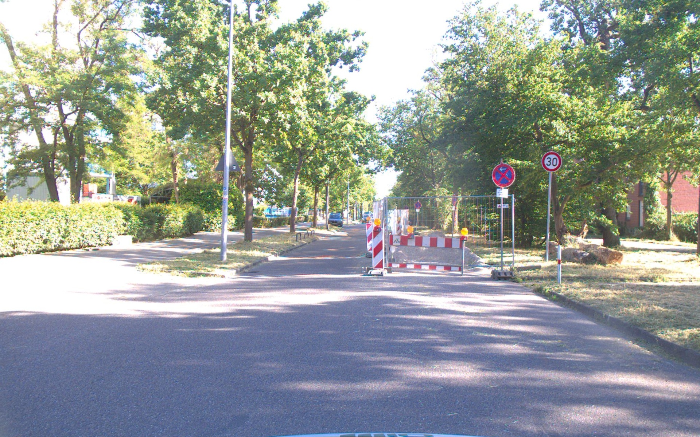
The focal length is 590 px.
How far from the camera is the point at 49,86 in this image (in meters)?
24.3

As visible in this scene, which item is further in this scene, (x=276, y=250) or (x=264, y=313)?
(x=276, y=250)

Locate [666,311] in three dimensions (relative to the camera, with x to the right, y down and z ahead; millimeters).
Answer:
(4620, 1364, 8760)

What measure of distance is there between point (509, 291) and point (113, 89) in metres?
21.6

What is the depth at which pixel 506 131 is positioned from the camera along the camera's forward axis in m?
23.6

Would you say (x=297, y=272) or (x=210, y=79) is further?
(x=210, y=79)

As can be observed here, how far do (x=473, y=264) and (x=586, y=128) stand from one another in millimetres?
9745

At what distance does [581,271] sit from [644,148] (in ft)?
28.8

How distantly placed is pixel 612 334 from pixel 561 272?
732 centimetres

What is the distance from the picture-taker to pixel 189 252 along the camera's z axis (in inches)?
857

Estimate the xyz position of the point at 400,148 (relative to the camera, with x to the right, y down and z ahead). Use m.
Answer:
(4.23, -6.04, 55.86)

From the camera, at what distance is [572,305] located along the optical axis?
35.2 ft

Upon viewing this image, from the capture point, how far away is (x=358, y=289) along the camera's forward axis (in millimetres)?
12375

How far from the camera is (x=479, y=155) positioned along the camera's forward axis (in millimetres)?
27021

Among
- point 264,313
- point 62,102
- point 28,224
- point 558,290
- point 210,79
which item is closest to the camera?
point 264,313

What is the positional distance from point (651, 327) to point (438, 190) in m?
45.6

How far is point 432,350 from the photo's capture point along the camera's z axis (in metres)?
6.70

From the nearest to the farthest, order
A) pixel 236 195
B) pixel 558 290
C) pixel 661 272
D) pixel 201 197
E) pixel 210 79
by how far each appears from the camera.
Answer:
1. pixel 558 290
2. pixel 661 272
3. pixel 210 79
4. pixel 201 197
5. pixel 236 195

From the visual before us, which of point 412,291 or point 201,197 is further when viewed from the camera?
point 201,197

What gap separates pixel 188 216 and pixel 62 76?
8728mm

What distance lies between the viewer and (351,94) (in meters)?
38.1

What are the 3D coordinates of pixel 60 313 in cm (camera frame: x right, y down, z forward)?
(-475, 151, 946)

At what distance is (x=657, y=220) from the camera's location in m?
39.7
